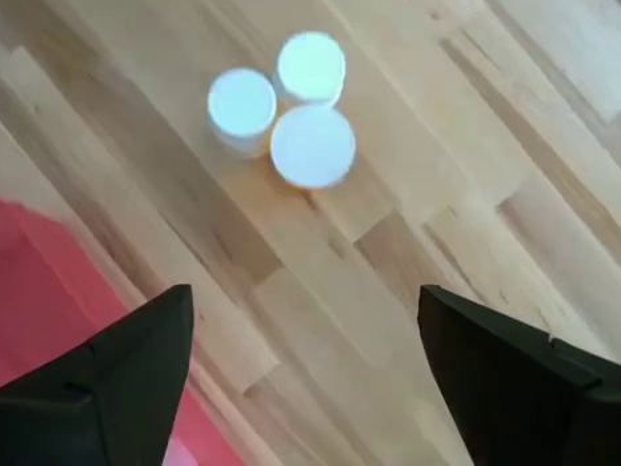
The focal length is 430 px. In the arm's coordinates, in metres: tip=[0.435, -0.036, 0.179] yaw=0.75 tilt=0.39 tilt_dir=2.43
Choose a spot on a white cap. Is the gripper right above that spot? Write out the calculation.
White cap: pixel (312, 144)
Spot straight below the gripper: (299, 261)
Offset right in the picture ≈ 0.006 m
Offset up in the picture ≈ 0.065 m
Picture right, in the arm's axes = (cos(yaw), sin(yaw)) = (cos(0.75), sin(0.75)) = (0.732, 0.682)
Picture up, in the arm's axes = (-sin(yaw), cos(yaw)) = (-0.682, 0.732)
Move = offset right · picture right + offset up · picture up = 0.006 · (0.732, 0.682) + 0.065 · (-0.682, 0.732) = (-0.040, 0.052) m
New position = tip + move = (0.435, -0.036) + (-0.040, 0.052) = (0.395, 0.016) m
Length of the move = √((-0.040)² + 0.052²) = 0.066 m
Lined up (within 0.02 m)? 0.066 ≥ 0.02, so no
